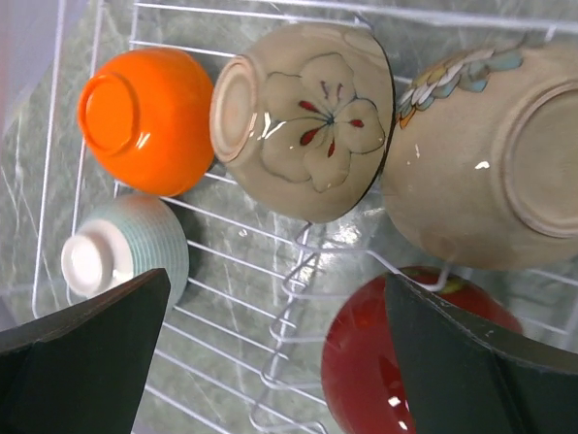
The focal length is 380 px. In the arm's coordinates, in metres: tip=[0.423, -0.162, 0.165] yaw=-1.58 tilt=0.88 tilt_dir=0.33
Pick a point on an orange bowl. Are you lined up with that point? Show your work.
Orange bowl: pixel (144, 106)
Where the gripper would land if it went straight down: (358, 247)
Gap right in the picture: about -0.130 m
Gap up in the picture: about 0.097 m
Picture right, in the arm's axes = (cos(yaw), sin(yaw)) = (cos(-1.58), sin(-1.58)) = (-0.009, -1.000)
Picture up, in the arm's axes = (-sin(yaw), cos(yaw)) = (1.000, -0.009)
Move = gap right * picture right + gap up * picture up = -0.130 * (-0.009, -1.000) + 0.097 * (1.000, -0.009) = (0.098, 0.129) m
Target = tip + move = (0.423, -0.162) + (0.098, 0.129) = (0.521, -0.033) m
Length of the move = sqrt(0.098^2 + 0.129^2) = 0.162 m
Lined up (within 0.02 m)? 0.162 >= 0.02, so no
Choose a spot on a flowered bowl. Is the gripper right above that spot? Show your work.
Flowered bowl: pixel (302, 111)
Where the gripper would land if it went straight down: (358, 247)
Gap right in the picture: about 0.000 m
Gap up in the picture: about 0.072 m
Picture right, in the arm's axes = (cos(yaw), sin(yaw)) = (cos(-1.58), sin(-1.58)) = (-0.009, -1.000)
Picture up, in the arm's axes = (-sin(yaw), cos(yaw)) = (1.000, -0.009)
Move = gap right * picture right + gap up * picture up = 0.000 * (-0.009, -1.000) + 0.072 * (1.000, -0.009) = (0.072, -0.001) m
Target = tip + move = (0.423, -0.162) + (0.072, -0.001) = (0.495, -0.163) m
Length of the move = sqrt(0.072^2 + (-0.001)^2) = 0.072 m
Lined up (within 0.02 m)? 0.072 >= 0.02, so no
